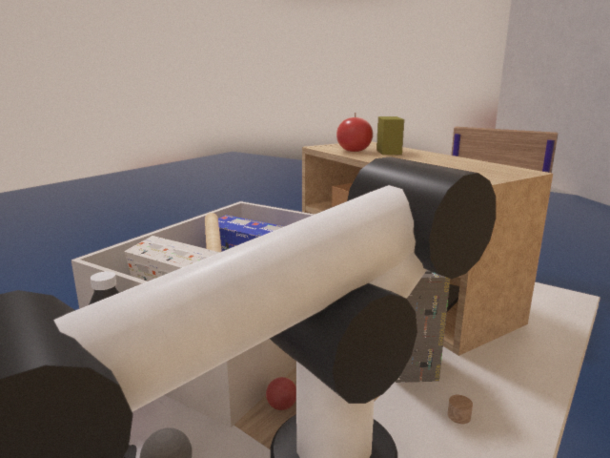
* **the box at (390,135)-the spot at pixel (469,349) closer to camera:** The spot at pixel (469,349).
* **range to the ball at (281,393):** 61.4 cm.
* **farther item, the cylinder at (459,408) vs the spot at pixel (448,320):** The spot at pixel (448,320).
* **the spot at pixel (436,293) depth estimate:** 64.7 cm.
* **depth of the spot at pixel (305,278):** 38.4 cm.
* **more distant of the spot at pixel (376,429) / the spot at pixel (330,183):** The spot at pixel (330,183).
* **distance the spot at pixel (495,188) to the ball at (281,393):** 42.5 cm.
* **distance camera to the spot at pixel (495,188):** 69.1 cm.
